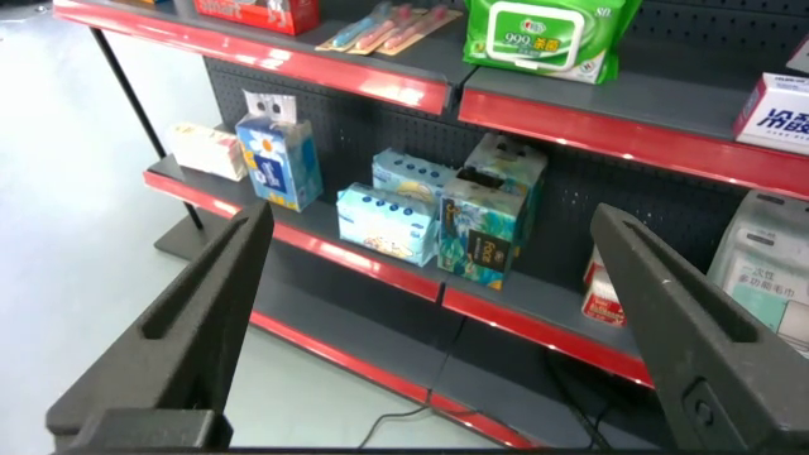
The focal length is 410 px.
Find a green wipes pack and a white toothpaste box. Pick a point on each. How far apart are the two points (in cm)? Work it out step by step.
Green wipes pack: at (540, 37), depth ≈ 51.4 cm
White toothpaste box: at (771, 125), depth ≈ 41.6 cm
Difference across the image ≈ 24.3 cm
Depth difference = 51.4 - 41.6 = 9.8 cm
Straight-line distance = √(difference across the image² + depth difference²) = √(24.3² + 9.8²) = 26.2 cm
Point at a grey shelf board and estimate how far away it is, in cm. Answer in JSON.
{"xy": [549, 303], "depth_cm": 77.4}
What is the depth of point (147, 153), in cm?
187.0
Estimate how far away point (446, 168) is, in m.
0.891
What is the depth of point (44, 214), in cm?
163.3
